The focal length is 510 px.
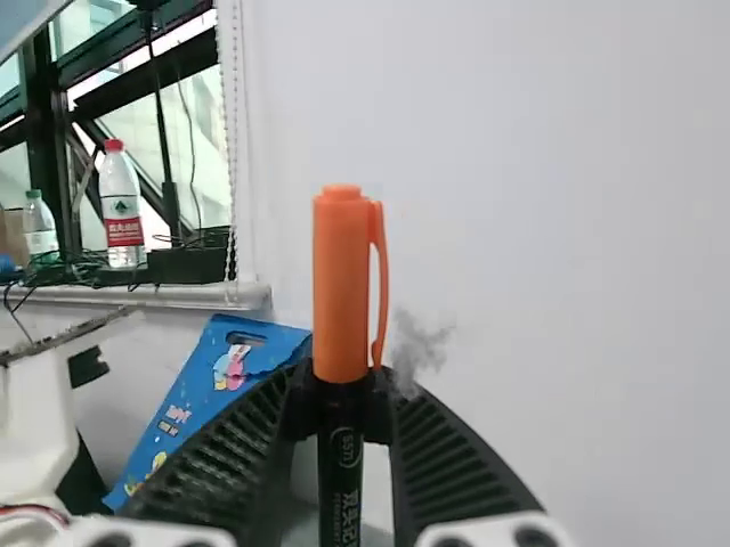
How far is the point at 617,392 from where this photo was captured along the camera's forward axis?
41.2cm

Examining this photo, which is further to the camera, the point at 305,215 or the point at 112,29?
the point at 112,29

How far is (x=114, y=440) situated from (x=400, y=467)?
1096mm

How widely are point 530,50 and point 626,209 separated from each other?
165 mm

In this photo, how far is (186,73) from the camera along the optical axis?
42.88 inches

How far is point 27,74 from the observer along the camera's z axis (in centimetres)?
136.1

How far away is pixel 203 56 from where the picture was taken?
1050 mm

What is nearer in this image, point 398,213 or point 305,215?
point 398,213

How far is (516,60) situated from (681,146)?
160 mm

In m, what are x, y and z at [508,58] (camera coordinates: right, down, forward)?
(0.120, -0.196, 0.469)

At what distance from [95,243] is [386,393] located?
1.502m

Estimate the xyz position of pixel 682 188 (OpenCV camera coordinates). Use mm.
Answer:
(231, -65, 389)

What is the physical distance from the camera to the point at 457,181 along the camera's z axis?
50.1 cm

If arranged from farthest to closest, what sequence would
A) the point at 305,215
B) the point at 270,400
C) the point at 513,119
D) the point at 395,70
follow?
1. the point at 305,215
2. the point at 395,70
3. the point at 513,119
4. the point at 270,400

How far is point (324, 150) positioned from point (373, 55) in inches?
4.69

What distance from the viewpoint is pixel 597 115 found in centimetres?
42.0

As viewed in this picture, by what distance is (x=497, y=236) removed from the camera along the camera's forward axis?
474 mm

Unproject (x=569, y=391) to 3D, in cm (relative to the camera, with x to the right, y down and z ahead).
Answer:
(16.3, 9.9, 43.5)

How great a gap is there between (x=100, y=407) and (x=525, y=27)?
1.026m

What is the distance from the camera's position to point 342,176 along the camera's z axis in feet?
1.957

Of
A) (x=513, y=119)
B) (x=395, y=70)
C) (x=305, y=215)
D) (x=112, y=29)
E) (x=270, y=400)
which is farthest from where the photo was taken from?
(x=112, y=29)

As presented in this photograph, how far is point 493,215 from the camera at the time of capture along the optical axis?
47.7 centimetres

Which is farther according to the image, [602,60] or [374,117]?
[374,117]
